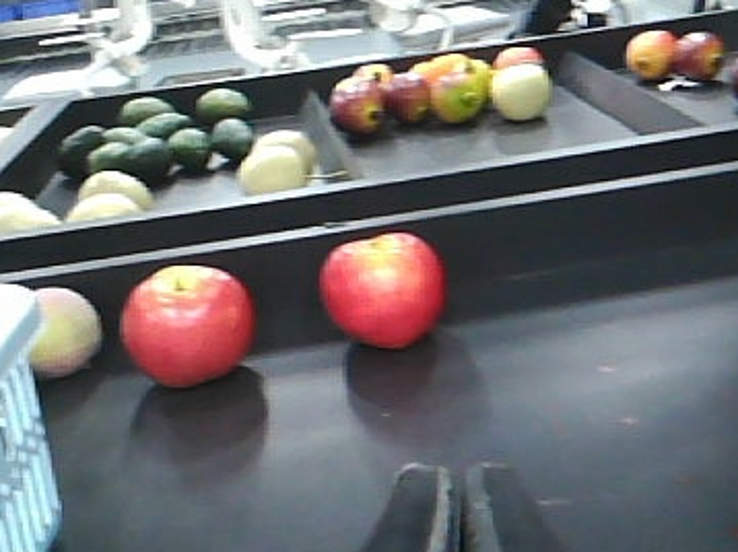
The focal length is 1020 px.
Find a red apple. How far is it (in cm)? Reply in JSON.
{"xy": [186, 318], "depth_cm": 76.9}
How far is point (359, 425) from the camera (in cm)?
71.9
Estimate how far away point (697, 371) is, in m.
0.731
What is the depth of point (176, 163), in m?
1.405
